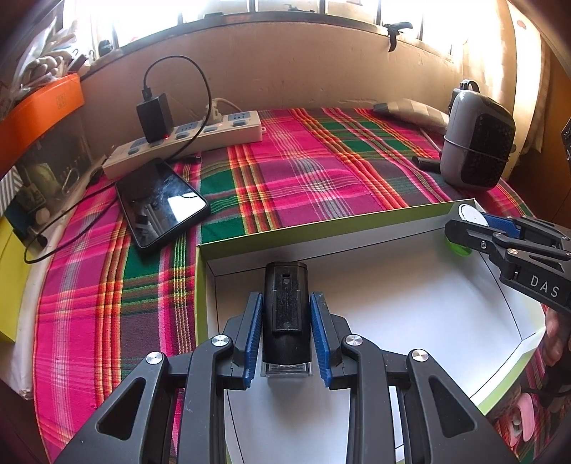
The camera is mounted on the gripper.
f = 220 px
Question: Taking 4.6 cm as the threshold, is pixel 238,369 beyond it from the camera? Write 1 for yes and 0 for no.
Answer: 1

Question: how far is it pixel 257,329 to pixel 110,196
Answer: Roughly 28 cm in a straight line.

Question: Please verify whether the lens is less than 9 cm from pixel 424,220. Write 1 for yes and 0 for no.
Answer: 0

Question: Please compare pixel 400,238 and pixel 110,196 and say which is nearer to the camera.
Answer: pixel 400,238

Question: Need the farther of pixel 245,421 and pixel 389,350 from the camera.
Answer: That would be pixel 389,350.

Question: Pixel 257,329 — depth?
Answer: 9 cm or so.

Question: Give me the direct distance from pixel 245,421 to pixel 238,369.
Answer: About 5 cm.

